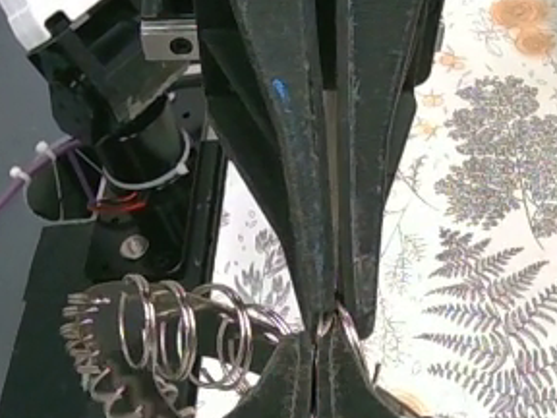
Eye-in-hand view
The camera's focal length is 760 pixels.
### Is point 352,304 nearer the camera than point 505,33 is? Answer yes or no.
yes

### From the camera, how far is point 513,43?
0.586 meters

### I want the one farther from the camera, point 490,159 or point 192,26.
point 490,159

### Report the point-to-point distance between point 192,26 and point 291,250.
0.068 meters

